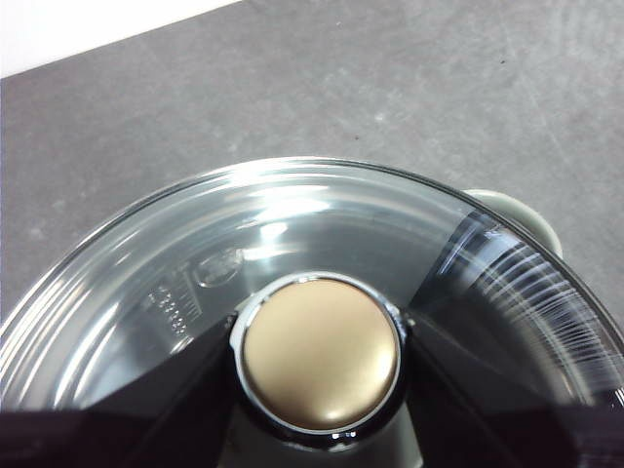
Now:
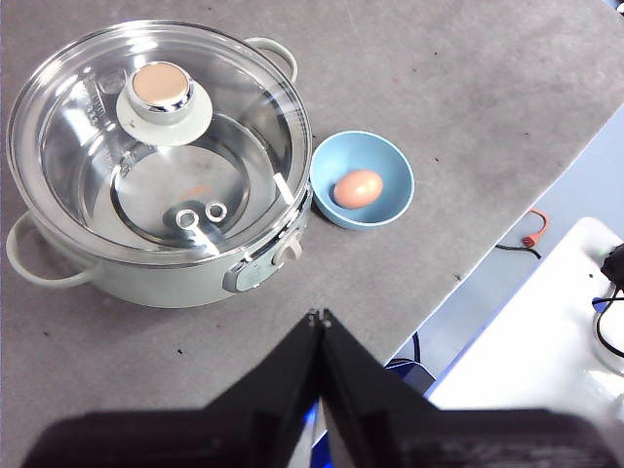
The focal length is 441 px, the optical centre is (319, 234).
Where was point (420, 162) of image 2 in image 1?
out of view
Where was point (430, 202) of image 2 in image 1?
out of view
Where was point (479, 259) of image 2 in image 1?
out of view
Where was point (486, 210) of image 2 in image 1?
out of view
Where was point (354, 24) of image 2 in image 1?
[564, 153]
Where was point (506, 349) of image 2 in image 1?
out of view
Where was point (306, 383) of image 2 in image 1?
on the gripper
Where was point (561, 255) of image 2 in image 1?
out of view
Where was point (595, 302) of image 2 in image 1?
out of view
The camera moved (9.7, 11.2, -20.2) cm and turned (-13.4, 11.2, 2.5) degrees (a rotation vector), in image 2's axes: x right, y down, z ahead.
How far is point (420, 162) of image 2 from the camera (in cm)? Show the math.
Match in image 1: out of view, so can't triangulate
Depth by eye ≈ 57.1 cm
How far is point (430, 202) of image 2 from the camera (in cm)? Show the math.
Match in image 1: out of view, so can't triangulate
Depth by eye ≈ 55.0 cm
